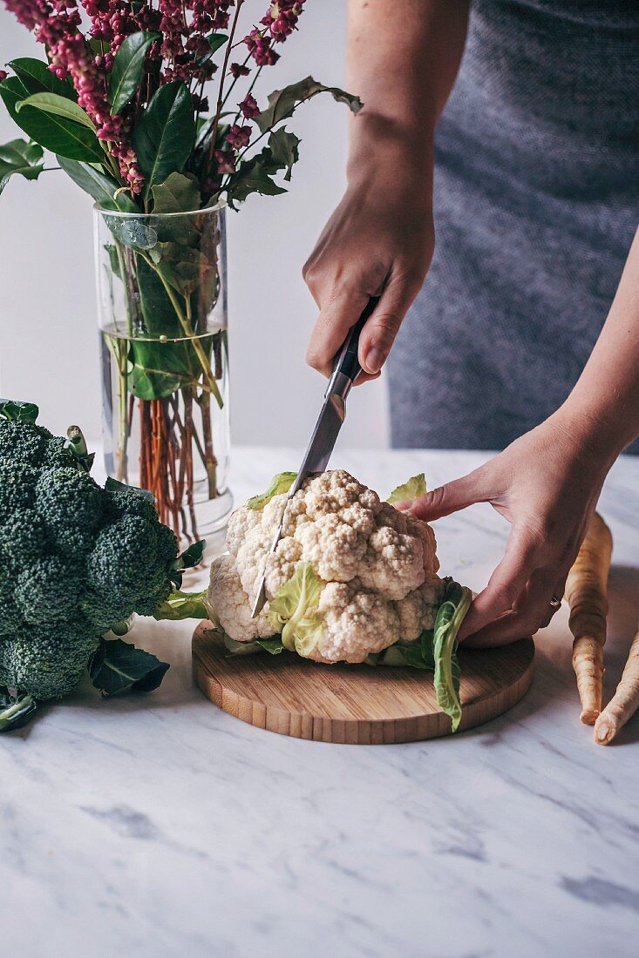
Q1. What distance separates the parsnip located at (590, 614) from the round wooden cutting board located at (354, 691)? Use inches. Number only.
A1. 7.5

Q2. From where this photo was taken, how far away is the parsnip located at (590, 614)? Use inches. Number only.
A2. 43.4

Q3. how far past the round wooden cutting board located at (354, 691) is the surface at (392, 30), depth-wise
Use inches. Number only.
A3. 10.8

Q4. For the log: distance between the glass vase located at (166, 361) and the knife located at (322, 428)? Use inches. Number only.
A4. 5.4

